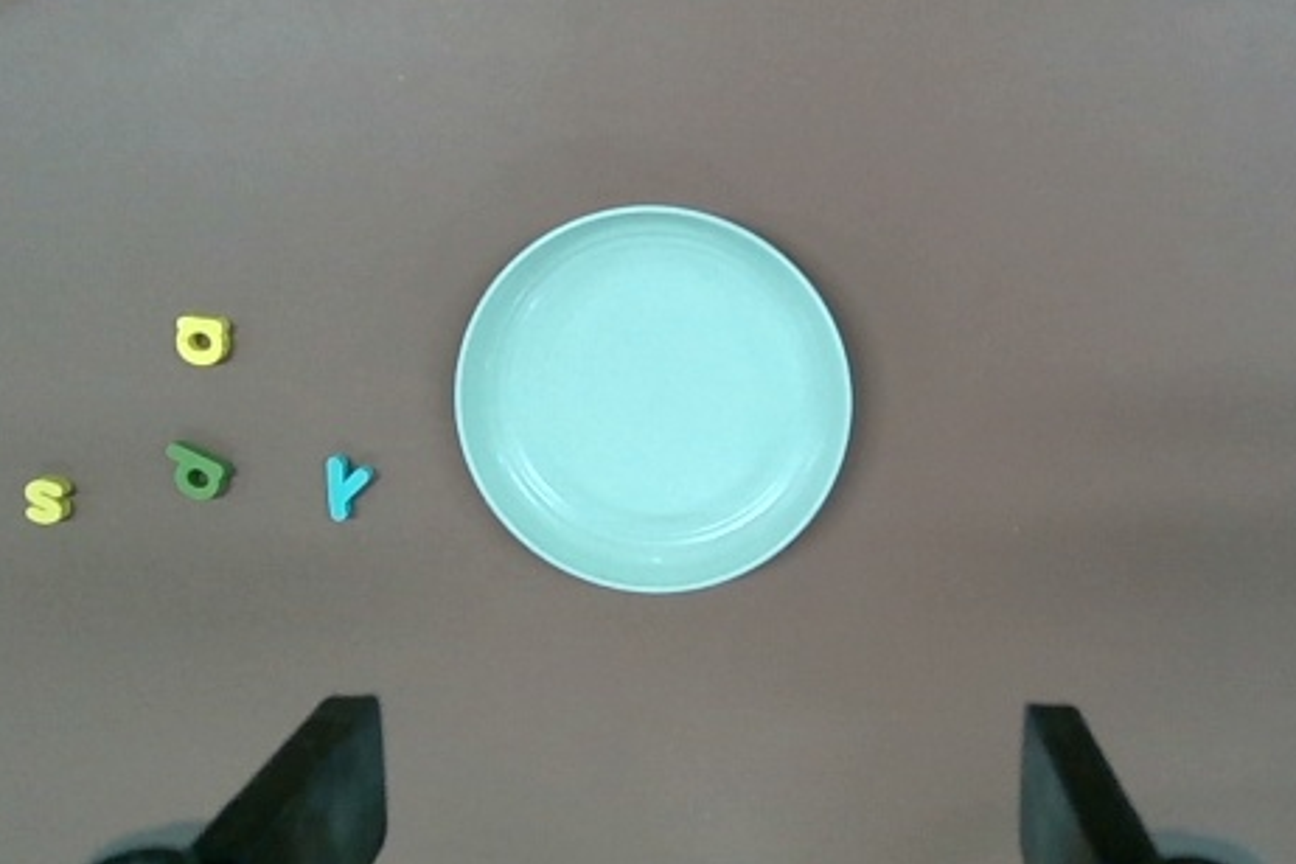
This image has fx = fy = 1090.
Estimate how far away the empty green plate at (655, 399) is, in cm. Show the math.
Actual size ≈ 20.0 cm
Edges: (455, 399), (854, 399)
Apparent size = 854 - 455 = 399 px
Distance from the camera = focal length * actual size / apparent size = 1090 * 20.0 / 399 = 54.6 cm
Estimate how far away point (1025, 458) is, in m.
0.57
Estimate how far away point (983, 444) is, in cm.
57.2
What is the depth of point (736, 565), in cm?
56.3
